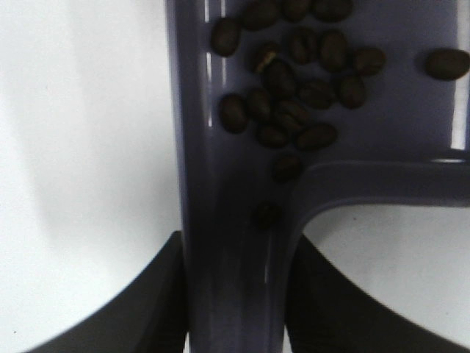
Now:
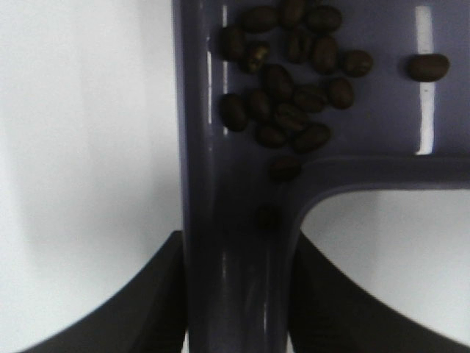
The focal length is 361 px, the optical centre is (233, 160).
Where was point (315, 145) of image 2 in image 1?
moved
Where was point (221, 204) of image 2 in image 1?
moved
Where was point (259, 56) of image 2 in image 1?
moved
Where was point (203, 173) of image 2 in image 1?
moved
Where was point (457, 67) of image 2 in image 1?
out of view
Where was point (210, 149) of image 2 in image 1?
moved
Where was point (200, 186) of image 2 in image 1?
moved
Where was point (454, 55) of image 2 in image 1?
out of view
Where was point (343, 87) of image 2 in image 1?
moved
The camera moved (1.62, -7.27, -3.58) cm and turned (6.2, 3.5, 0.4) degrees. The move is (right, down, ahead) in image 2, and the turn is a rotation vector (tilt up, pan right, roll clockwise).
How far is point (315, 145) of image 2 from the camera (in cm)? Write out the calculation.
Same point in image 1: it moved, so can't triangulate
Depth: about 11.8 cm
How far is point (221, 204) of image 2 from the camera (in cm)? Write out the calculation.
Same point in image 1: it moved, so can't triangulate
Depth: about 12.4 cm
